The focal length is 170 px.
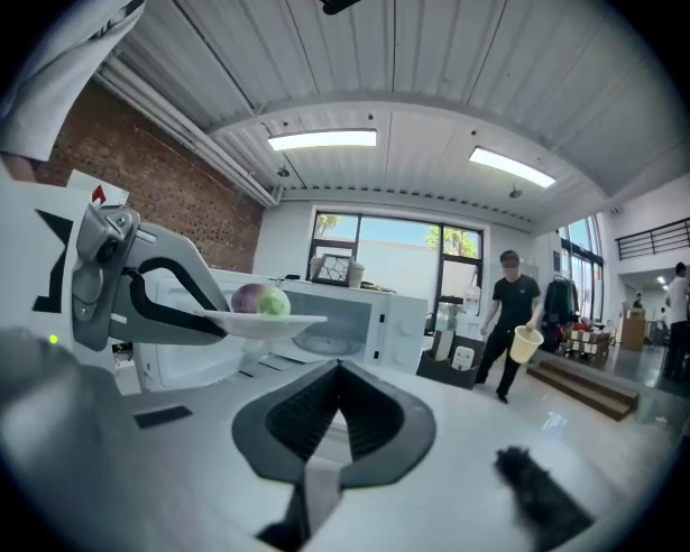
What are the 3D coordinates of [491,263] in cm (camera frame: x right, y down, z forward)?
(265.7, -23.4, 250.6)

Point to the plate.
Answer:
[261,320]

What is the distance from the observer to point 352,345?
509 millimetres

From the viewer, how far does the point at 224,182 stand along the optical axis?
2104mm

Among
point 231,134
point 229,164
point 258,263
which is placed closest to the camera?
point 231,134

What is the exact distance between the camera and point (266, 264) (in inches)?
125.30

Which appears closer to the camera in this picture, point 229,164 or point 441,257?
point 229,164

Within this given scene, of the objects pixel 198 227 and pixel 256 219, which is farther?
pixel 256 219

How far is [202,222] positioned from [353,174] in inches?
94.11

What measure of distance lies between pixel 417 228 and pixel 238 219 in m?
3.287

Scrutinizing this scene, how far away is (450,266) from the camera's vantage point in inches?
113.98

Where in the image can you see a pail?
[525, 346]

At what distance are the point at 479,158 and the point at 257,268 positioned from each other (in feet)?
12.544

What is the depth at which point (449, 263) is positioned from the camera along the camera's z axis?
2.901 meters

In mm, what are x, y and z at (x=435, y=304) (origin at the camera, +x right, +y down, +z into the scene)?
(1667, 523, 2874)

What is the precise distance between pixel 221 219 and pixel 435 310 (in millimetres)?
3970

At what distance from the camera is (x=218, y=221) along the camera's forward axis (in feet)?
7.149

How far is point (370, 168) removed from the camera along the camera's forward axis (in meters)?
2.257

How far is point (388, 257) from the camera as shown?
304.2 centimetres
